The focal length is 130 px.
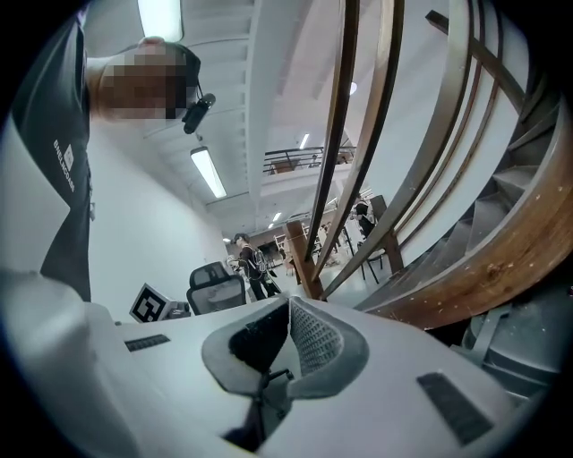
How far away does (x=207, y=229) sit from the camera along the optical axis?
261.0 cm

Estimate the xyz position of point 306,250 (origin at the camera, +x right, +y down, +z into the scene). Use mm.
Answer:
(173, 189, 1181)

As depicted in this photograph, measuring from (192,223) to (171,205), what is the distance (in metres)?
0.604

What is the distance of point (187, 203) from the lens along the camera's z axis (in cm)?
194.4

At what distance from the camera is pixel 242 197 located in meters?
3.158

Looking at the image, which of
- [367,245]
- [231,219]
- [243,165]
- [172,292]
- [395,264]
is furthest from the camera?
[231,219]

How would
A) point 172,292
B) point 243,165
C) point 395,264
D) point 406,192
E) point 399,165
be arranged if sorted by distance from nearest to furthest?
point 406,192 < point 172,292 < point 399,165 < point 395,264 < point 243,165

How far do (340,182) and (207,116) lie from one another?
3938 millimetres

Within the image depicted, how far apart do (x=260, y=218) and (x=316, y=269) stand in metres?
3.089

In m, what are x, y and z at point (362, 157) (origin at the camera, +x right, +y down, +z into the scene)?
(0.253, -0.243, 0.388)

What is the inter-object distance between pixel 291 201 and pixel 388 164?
9.689ft

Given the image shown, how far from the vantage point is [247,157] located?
1.832 m

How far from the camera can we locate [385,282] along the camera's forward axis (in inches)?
71.40

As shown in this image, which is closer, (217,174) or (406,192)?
(406,192)

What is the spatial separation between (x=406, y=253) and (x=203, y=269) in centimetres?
261.7

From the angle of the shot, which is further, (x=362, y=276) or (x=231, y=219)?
(x=231, y=219)

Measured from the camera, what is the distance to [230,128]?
138.4 centimetres

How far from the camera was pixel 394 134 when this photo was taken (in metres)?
1.234

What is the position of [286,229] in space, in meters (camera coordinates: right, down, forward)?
(-0.003, -0.003, 1.325)

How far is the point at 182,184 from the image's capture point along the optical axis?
1855 millimetres

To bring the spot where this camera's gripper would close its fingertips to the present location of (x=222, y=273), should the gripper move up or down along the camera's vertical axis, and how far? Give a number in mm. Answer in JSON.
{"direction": "down", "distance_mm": 334}

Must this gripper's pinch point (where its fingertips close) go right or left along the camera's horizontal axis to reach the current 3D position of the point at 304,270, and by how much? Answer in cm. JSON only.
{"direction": "right", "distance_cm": 18.3}

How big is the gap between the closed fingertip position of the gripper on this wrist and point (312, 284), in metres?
1.334

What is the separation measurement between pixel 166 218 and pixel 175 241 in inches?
11.31

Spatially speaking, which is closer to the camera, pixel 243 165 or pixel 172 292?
pixel 172 292

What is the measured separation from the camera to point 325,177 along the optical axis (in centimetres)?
62.8

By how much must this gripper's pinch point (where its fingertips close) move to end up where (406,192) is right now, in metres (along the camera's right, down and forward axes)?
(0.344, -0.159, 0.195)
